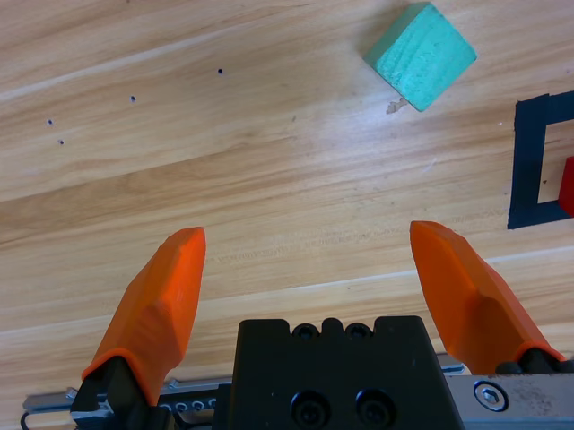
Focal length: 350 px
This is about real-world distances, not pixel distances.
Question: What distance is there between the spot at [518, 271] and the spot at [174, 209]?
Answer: 299 mm

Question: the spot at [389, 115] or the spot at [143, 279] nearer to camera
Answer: The spot at [143, 279]

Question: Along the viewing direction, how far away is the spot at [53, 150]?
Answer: 271 mm

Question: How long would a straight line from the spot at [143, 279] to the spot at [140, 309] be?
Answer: 13 mm

